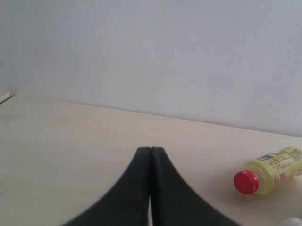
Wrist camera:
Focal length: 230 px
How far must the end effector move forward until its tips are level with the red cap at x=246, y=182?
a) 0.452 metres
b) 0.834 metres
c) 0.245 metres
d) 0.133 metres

c) 0.245 metres

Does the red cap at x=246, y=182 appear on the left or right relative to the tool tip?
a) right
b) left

a) right

